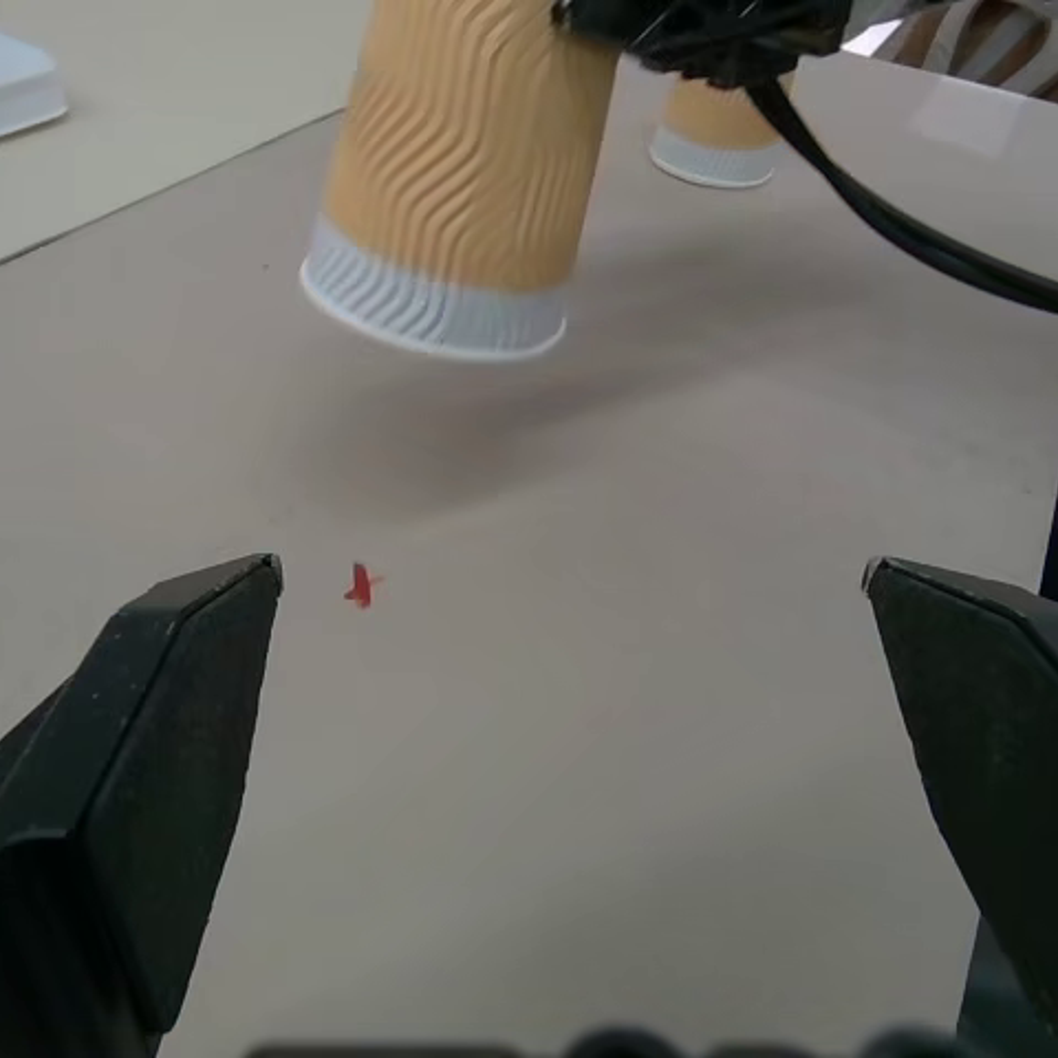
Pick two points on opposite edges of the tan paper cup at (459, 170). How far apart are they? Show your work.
Physical size ≈ 6.4 cm
Edge pixels: (337, 146), (586, 196)
Apparent size = √((586 − 337)² + (196 − 146)²) = 254 px
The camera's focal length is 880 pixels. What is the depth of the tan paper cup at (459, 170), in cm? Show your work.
Distance from the camera = focal length × physical size / apparent size = 880 × 6.4 / 254 = 22.2 cm
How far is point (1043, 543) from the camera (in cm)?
29.3
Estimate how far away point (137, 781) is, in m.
0.065
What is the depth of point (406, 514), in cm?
26.7
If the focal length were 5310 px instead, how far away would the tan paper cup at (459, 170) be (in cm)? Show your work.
Distance from the camera = focal length × physical size / apparent size = 5310 × 6.4 / 254 = 133.8 cm
